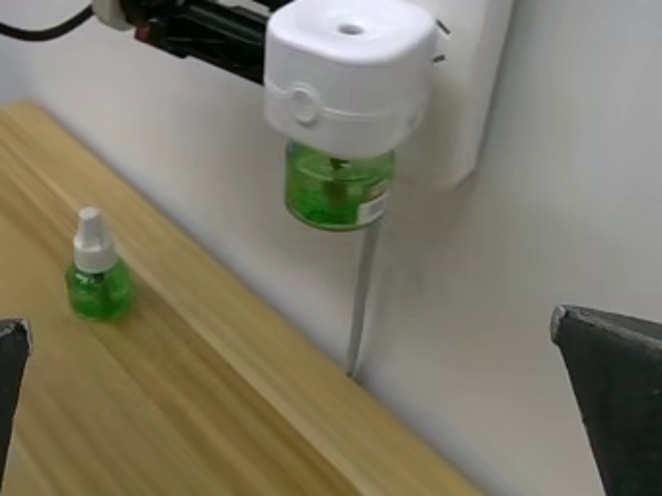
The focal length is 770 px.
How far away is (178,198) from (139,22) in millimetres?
282

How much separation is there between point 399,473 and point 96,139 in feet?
1.388

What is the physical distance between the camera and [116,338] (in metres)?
0.513

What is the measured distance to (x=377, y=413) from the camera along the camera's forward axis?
487 mm

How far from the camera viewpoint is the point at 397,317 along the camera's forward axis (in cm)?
47.4

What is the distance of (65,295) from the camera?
0.544m

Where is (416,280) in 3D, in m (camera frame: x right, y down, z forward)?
(0.048, 0.019, 0.449)

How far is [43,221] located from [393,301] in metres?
0.315

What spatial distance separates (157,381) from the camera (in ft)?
1.594

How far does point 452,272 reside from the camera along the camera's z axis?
424mm

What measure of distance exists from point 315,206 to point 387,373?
20.9cm

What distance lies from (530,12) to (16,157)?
1.717 ft

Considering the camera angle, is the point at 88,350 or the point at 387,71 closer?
the point at 387,71

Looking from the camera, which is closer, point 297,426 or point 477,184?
point 477,184

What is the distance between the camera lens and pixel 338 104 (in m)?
0.284

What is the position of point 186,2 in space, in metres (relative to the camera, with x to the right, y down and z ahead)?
(-0.064, -0.109, 0.335)

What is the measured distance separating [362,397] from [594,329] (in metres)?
0.405

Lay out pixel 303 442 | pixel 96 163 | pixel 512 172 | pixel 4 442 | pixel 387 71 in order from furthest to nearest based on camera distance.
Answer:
pixel 96 163 → pixel 303 442 → pixel 512 172 → pixel 387 71 → pixel 4 442

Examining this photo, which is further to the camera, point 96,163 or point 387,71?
point 96,163

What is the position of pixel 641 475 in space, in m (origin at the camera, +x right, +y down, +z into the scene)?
(0.034, 0.025, 0.088)

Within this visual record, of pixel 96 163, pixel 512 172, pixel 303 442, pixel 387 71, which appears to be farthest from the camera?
pixel 96 163

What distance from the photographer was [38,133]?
72.7cm

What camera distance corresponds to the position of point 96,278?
20.60 inches
